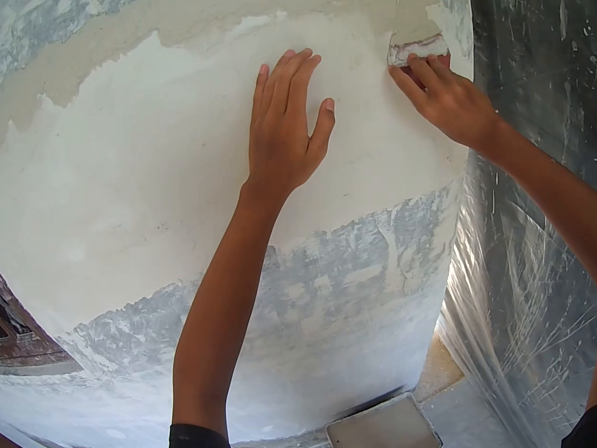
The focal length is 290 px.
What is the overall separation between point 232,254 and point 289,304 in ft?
0.75

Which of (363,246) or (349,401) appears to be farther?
(349,401)

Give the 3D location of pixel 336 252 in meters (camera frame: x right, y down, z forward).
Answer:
(0.062, 0.047, 0.465)

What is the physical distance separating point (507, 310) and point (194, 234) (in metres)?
0.78

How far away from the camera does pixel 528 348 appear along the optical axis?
0.54m

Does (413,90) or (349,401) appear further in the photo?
(349,401)

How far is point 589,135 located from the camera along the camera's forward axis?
0.20 m

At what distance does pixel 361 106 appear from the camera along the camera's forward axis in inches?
13.64

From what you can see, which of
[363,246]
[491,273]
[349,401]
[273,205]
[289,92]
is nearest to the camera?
[289,92]

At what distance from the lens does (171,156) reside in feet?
1.05

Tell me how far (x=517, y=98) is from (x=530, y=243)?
0.940ft

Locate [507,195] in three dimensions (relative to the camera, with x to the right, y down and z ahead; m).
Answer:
(0.398, -0.051, 0.450)

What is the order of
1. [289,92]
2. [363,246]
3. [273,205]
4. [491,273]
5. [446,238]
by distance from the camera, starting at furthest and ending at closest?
[491,273] → [446,238] → [363,246] → [273,205] → [289,92]

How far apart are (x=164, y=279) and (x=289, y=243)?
0.20 meters

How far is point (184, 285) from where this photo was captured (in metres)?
0.42

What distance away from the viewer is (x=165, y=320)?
0.45 m

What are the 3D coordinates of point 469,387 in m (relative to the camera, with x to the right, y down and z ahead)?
(0.891, 0.924, 1.203)

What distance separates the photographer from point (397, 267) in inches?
20.66

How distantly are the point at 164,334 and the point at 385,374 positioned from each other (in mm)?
678

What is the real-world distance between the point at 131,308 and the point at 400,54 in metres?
0.56

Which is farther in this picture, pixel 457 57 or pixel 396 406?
pixel 396 406

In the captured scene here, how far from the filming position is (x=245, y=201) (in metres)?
0.32

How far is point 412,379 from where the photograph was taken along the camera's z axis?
0.92m
